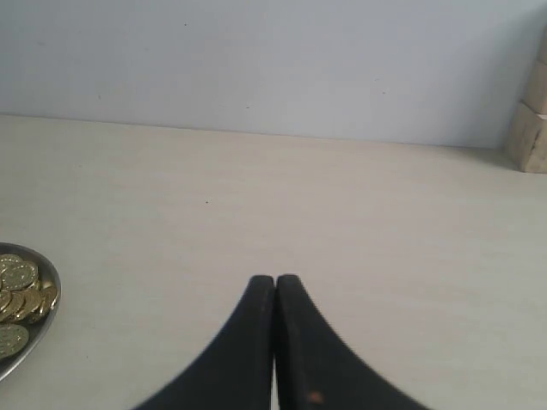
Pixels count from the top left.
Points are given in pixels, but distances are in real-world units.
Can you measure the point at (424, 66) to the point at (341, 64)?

0.12 meters.

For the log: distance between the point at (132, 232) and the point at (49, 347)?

0.15 meters.

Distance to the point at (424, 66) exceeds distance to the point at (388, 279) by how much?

0.20 meters.

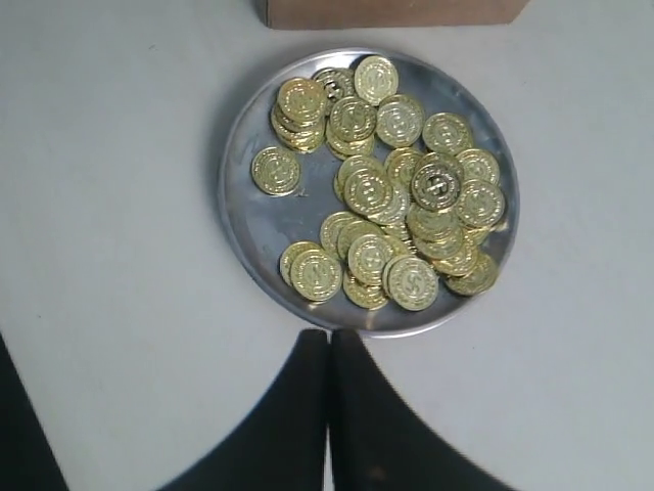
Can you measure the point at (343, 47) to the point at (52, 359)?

0.28 meters.

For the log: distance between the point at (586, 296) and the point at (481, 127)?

0.14 meters.

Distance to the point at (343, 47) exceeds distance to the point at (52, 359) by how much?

0.08 meters.

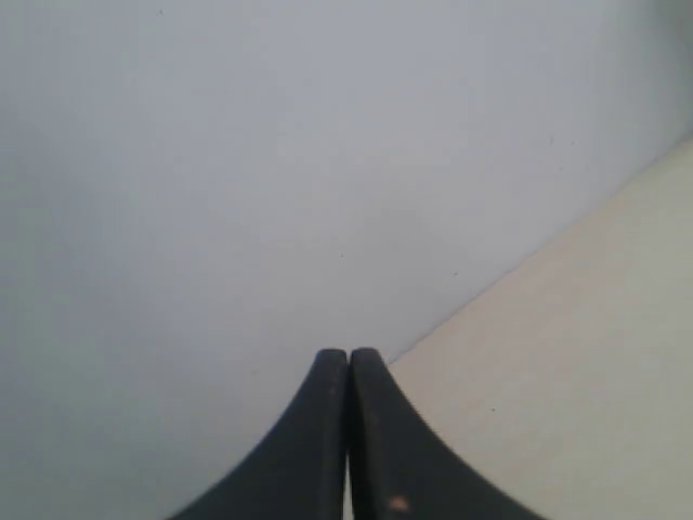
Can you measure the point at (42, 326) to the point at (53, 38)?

0.41 meters.

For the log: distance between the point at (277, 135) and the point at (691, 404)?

0.49 meters.

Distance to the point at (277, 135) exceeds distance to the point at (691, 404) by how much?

0.30 meters.

